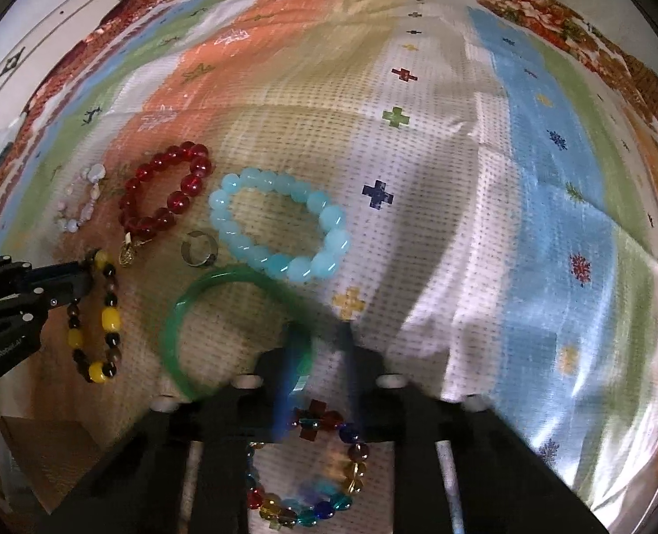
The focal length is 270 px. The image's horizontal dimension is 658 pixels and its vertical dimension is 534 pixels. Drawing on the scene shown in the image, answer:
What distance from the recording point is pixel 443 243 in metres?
0.125

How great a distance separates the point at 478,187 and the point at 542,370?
0.356 feet

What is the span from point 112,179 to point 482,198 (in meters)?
0.255

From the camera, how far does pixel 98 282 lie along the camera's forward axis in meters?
0.128

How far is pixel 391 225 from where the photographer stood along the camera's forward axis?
13.0 cm

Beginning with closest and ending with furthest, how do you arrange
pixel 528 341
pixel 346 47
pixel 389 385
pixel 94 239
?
1. pixel 389 385
2. pixel 528 341
3. pixel 94 239
4. pixel 346 47

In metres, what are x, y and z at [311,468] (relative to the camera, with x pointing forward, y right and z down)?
(0.097, -0.007, 0.090)

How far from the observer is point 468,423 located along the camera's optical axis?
6.1 centimetres

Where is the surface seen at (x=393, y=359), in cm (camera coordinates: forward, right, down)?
(11.3, 2.8, 4.1)

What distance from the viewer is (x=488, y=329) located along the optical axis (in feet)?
0.374

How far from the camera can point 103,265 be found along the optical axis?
0.127 meters

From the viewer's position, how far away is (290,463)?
0.323 feet

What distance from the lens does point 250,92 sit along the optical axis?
0.166 m

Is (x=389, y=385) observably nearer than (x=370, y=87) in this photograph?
Yes

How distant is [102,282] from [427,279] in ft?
0.622

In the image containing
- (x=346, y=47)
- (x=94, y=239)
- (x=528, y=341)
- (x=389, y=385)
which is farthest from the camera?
(x=346, y=47)

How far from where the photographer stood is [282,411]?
7.2 centimetres

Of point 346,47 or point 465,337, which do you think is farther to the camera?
point 346,47

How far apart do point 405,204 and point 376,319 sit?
60 millimetres

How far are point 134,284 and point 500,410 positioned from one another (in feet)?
0.683

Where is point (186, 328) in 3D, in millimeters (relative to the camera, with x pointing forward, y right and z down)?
(119, -70, 31)

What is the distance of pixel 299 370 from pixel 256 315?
0.033 meters

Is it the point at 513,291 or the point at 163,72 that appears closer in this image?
the point at 513,291
